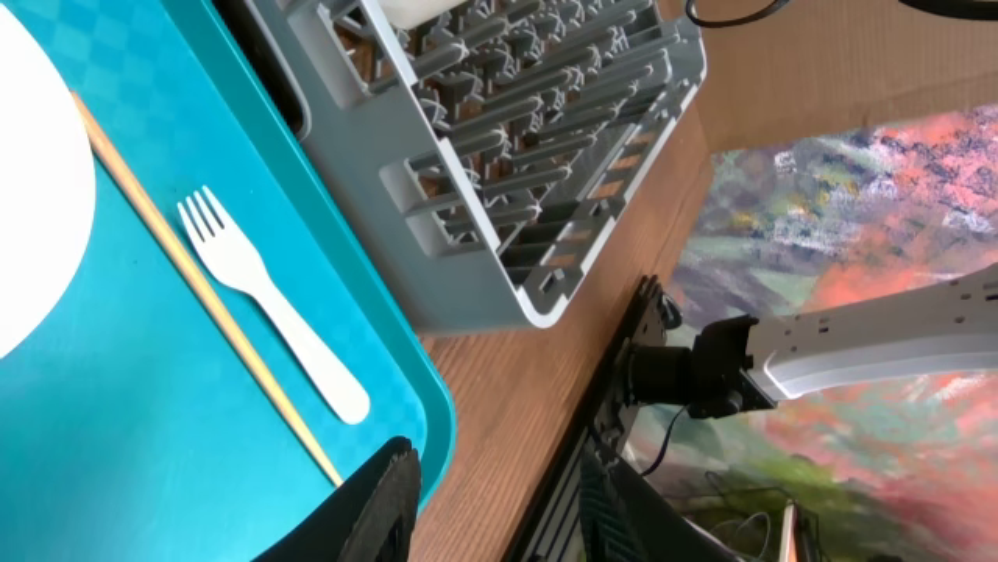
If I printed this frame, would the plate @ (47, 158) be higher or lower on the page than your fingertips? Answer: higher
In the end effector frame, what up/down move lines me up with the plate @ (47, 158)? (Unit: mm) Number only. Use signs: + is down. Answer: -28
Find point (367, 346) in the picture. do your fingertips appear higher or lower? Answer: lower
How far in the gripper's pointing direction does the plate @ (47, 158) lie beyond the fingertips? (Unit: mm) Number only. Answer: 134
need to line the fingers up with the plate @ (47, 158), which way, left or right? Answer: left
